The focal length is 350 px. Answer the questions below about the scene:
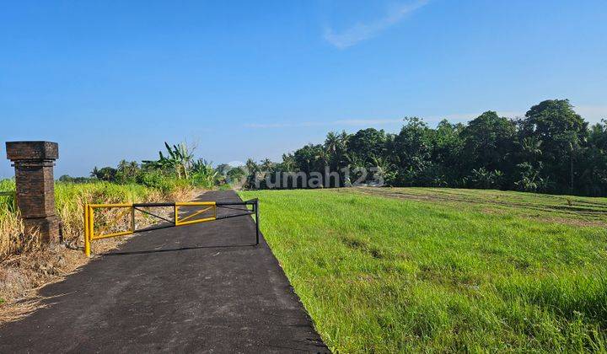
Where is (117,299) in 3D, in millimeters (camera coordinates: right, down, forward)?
(-2511, 1657, 4770)

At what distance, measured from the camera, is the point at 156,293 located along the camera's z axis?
497 centimetres

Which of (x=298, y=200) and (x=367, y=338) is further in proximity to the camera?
(x=298, y=200)

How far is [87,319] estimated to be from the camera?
163 inches

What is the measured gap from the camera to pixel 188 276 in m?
5.75

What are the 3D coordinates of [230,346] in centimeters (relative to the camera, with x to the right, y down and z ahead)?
(-70, 163, 339)

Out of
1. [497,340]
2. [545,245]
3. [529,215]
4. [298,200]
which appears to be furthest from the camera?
[298,200]

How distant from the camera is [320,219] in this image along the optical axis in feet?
43.7

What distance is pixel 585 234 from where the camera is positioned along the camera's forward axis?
33.8ft

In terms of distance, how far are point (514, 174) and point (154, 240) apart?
4621 cm

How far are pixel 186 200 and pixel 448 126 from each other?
68.7m

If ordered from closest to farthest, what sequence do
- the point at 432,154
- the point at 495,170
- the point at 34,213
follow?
the point at 34,213 → the point at 495,170 → the point at 432,154

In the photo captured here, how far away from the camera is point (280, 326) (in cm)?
383

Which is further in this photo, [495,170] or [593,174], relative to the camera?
[495,170]

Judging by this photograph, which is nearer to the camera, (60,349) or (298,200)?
(60,349)

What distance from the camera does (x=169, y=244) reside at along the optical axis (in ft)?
27.6

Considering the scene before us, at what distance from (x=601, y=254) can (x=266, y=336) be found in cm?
794

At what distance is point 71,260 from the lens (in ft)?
21.3

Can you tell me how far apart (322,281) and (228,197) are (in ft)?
79.7

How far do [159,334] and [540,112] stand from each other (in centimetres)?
5746

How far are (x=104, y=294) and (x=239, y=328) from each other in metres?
2.43

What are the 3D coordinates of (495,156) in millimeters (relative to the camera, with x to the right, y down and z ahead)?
(25983, -2798, 47844)

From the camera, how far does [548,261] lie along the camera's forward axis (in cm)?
723
